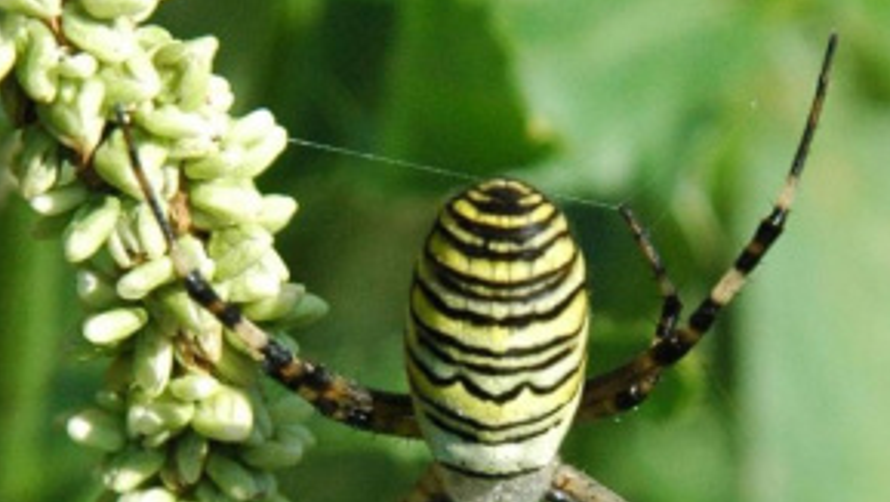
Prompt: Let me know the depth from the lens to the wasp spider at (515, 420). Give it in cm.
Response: 19 cm

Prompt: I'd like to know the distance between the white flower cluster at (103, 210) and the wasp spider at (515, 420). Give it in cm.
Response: 3 cm

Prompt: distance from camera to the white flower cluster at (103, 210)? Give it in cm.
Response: 17 cm

